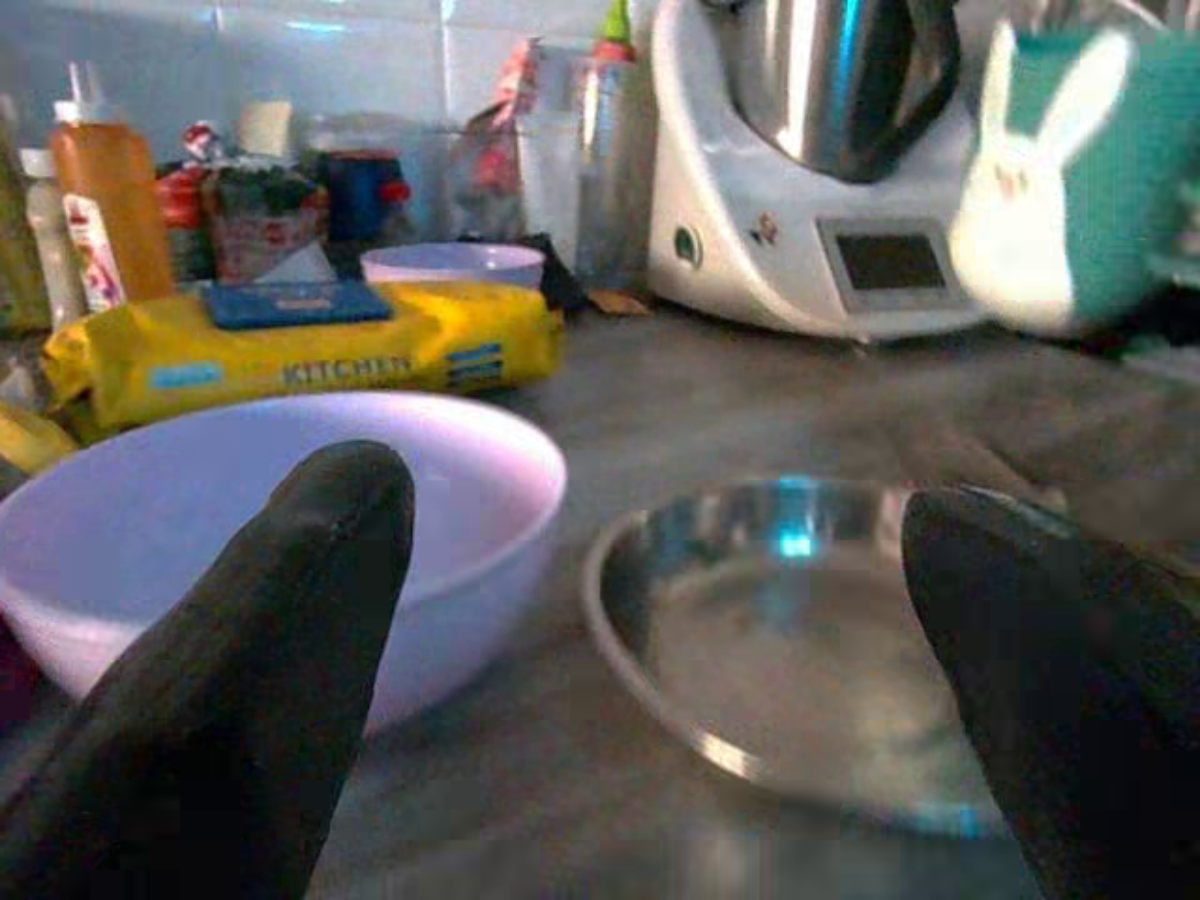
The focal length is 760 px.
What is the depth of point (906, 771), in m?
0.187
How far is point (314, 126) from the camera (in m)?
0.619
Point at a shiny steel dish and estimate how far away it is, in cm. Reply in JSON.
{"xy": [752, 614], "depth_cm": 24.4}
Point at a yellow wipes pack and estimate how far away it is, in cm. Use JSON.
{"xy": [152, 360], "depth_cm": 33.9}
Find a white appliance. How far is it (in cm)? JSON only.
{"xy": [764, 242], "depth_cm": 56.0}
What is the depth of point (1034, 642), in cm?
7.3
